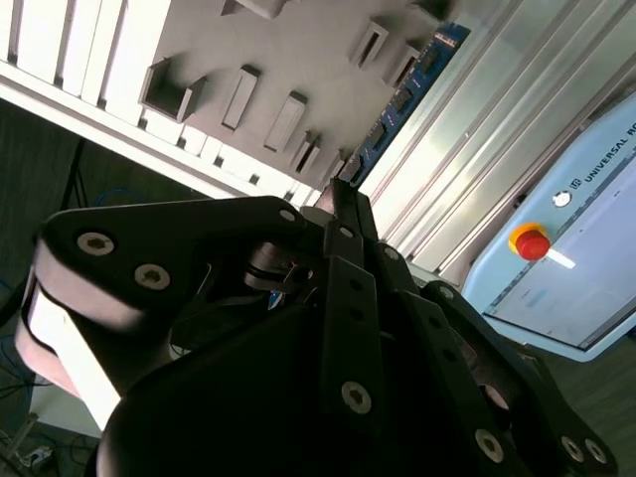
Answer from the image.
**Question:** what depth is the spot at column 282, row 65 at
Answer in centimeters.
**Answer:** 33.8 cm

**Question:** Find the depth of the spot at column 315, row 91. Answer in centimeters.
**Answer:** 35.1 cm

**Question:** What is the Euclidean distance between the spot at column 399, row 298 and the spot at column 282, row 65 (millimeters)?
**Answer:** 290 mm

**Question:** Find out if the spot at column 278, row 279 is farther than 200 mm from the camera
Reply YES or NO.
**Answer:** NO

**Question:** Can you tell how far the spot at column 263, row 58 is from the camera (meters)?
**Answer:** 0.336 m

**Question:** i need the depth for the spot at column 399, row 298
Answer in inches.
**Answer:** 4.1 in

